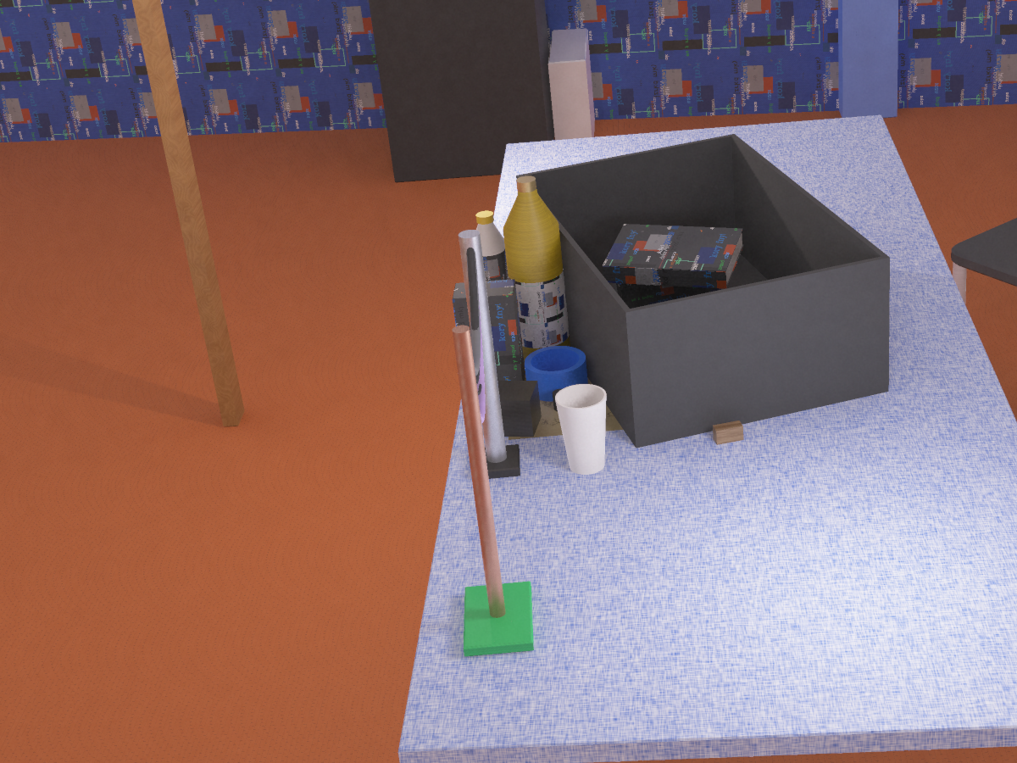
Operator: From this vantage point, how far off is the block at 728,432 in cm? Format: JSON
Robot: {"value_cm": 232}
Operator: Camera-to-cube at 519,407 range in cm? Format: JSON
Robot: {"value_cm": 238}
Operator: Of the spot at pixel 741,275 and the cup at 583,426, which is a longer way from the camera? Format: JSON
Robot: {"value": "spot at pixel 741,275"}
